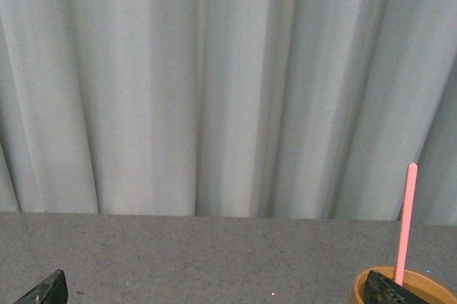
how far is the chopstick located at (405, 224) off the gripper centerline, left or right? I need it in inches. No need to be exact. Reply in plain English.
The left/right gap between the gripper fingers and the chopstick located at (405, 224) measures 7in right.
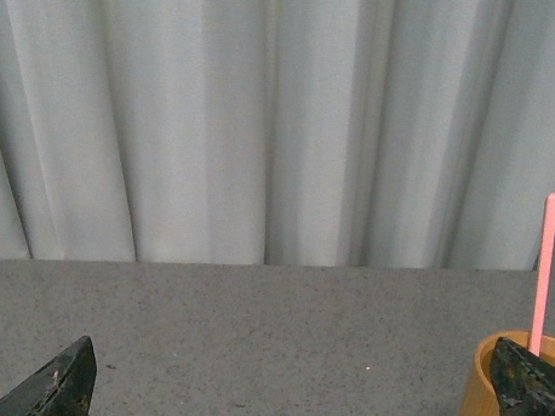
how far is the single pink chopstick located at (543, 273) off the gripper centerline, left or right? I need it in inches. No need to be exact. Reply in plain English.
The left/right gap between the gripper fingers and the single pink chopstick located at (543, 273) measures 7in right.
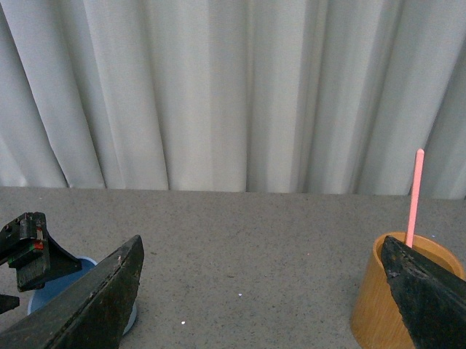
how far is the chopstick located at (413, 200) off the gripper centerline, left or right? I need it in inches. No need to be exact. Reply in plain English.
The left/right gap between the gripper fingers and the chopstick located at (413, 200) measures 7in right.
